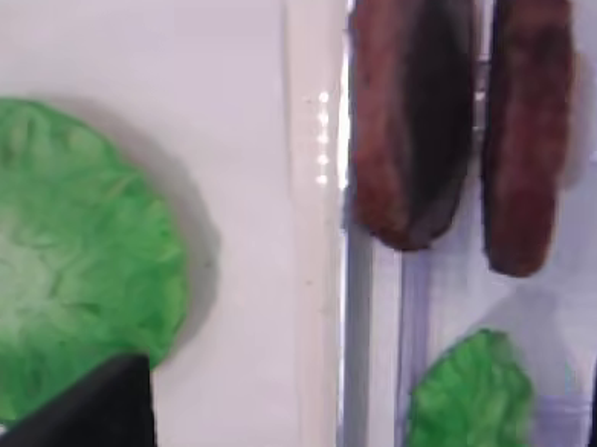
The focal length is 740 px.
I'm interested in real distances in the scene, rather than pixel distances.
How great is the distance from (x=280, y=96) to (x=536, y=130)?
0.123m

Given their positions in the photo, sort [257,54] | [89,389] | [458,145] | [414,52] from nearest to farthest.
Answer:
[89,389] → [414,52] → [458,145] → [257,54]

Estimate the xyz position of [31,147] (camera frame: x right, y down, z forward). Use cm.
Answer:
(-9.1, -2.6, 26.9)

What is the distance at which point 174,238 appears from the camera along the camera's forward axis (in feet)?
0.867

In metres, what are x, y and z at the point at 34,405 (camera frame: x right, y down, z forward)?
(-0.096, 0.067, 0.283)

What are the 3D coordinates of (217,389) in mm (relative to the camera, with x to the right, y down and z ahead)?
(-32, 65, 296)

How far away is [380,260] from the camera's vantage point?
0.914 feet

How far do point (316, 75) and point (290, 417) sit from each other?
132 millimetres

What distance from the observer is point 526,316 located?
273 mm

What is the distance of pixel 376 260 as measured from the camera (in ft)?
0.915

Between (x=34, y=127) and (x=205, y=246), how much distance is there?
0.232 ft

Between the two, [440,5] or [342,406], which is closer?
[440,5]

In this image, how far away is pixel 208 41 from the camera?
0.274 meters

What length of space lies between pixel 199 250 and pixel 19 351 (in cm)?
7.4

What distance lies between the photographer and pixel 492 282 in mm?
273

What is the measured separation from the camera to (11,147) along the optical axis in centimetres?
27.0

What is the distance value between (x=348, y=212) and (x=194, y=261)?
6.3cm

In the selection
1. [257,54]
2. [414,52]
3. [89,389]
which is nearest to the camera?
[89,389]

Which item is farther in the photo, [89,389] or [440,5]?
[440,5]

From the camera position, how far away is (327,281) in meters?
0.280

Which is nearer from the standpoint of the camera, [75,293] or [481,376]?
[481,376]

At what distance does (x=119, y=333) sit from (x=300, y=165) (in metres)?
0.088

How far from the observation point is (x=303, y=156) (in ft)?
0.899
